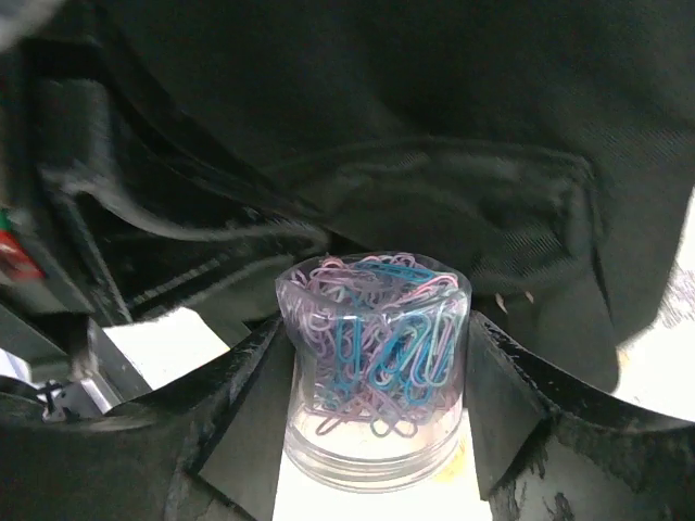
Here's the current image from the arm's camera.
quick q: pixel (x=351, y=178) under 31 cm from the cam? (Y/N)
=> Y
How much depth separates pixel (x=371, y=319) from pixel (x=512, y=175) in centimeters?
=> 5.3 cm
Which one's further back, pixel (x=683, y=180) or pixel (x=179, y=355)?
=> pixel (x=179, y=355)
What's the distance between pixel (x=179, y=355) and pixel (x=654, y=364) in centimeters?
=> 40.2 cm
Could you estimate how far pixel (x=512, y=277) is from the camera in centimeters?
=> 17.8 cm
